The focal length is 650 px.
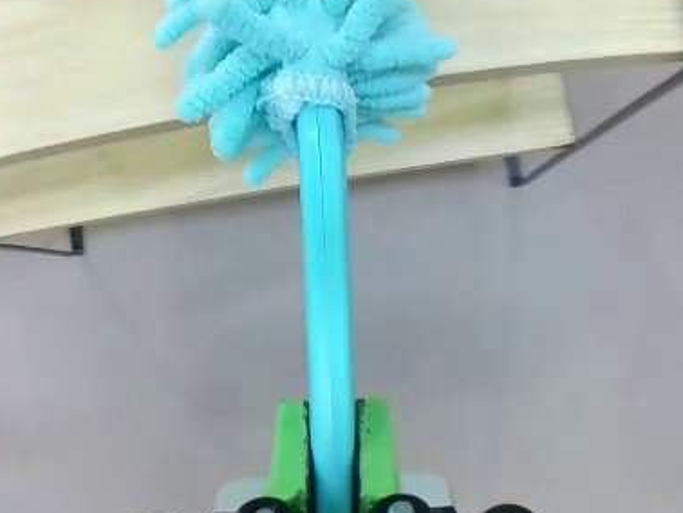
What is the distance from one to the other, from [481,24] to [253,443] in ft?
1.44

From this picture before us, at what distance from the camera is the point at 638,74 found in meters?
0.55

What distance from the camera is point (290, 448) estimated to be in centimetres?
12.5

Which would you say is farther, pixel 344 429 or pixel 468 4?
pixel 468 4

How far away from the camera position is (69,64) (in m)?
0.21

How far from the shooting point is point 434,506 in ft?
0.36

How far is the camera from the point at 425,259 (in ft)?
1.82

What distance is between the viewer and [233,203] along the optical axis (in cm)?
56.1

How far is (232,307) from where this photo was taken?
558mm

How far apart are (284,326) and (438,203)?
16.9 centimetres

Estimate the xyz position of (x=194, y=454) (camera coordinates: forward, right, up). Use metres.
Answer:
(0.556, -0.130, -0.178)

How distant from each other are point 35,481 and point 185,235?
28.6 cm

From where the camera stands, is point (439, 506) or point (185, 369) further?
point (185, 369)

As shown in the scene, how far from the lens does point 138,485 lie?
556 mm

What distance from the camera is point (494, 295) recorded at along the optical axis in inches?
21.76

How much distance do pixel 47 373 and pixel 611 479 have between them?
1.752 ft

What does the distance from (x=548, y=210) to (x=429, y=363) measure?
6.67 inches

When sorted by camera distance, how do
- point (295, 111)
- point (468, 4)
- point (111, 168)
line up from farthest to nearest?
point (111, 168), point (468, 4), point (295, 111)

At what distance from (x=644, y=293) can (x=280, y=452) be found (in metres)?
0.51

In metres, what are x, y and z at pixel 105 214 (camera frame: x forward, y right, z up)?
(0.398, -0.151, 0.027)

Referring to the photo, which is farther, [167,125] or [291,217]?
[291,217]

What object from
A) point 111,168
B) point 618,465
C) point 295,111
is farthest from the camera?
point 618,465

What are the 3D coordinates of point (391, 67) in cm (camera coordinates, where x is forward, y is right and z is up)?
(14.3, 1.2, 4.3)
